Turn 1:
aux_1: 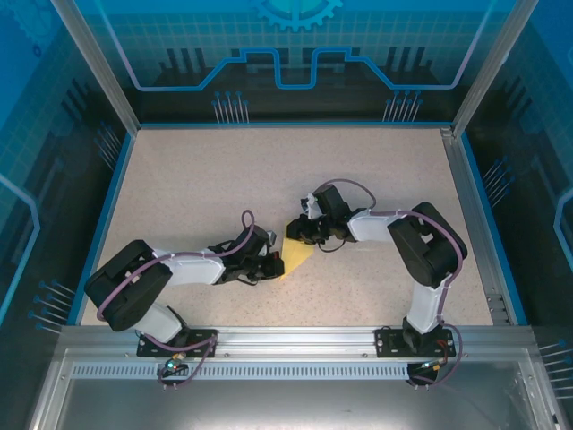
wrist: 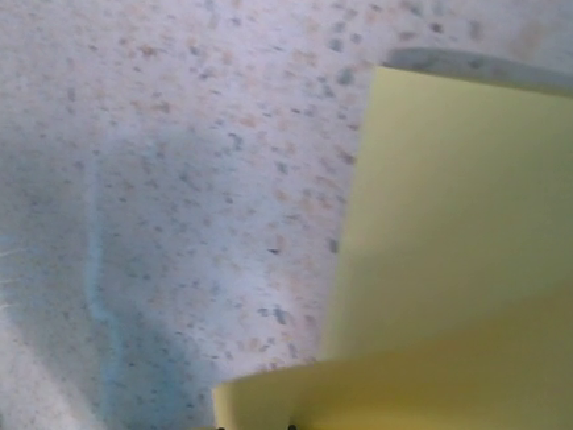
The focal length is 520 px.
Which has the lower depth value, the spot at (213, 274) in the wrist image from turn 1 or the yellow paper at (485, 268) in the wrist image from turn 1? yellow paper at (485, 268) in the wrist image from turn 1
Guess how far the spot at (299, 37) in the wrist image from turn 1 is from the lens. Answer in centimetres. 12
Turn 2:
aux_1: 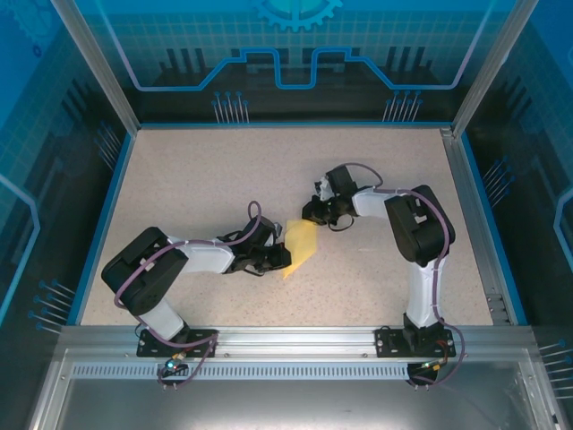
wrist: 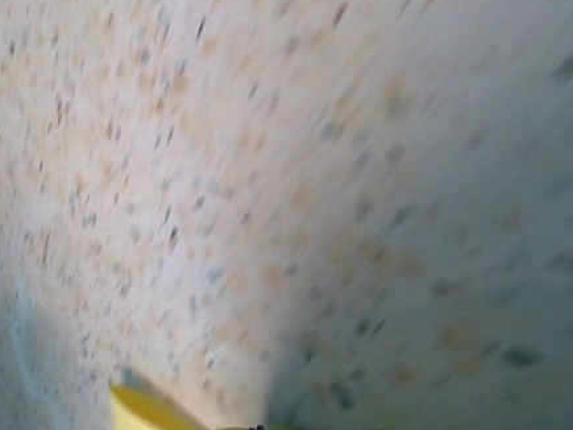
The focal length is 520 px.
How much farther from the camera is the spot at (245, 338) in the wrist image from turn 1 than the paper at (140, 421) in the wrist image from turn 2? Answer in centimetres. 3
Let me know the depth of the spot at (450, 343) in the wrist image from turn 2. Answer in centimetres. 7
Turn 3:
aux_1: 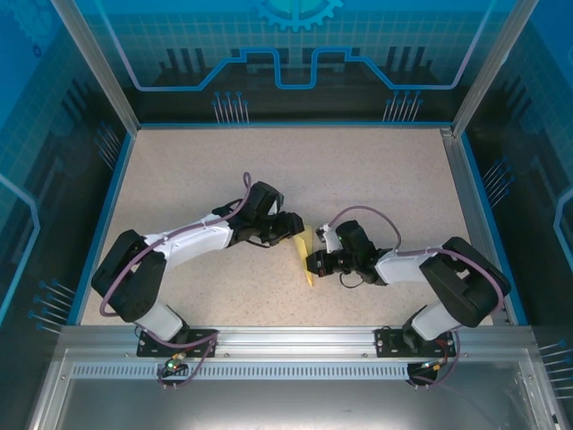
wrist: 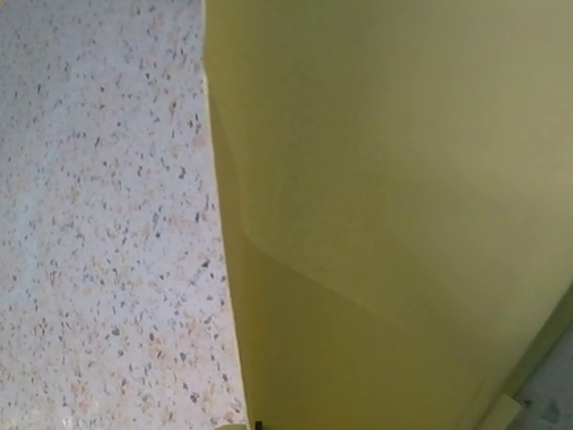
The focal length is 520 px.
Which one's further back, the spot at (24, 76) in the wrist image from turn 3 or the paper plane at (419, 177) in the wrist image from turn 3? spot at (24, 76) in the wrist image from turn 3
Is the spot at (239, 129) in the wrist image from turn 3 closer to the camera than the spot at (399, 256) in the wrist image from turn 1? No
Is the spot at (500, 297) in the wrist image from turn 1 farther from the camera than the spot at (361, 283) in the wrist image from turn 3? No
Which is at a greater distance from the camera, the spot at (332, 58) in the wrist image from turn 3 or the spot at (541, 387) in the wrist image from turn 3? spot at (332, 58) in the wrist image from turn 3
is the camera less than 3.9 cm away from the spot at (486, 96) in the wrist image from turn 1 No
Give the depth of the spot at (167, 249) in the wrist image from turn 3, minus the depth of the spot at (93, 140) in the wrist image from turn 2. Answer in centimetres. 5
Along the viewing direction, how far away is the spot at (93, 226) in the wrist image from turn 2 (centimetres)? 12
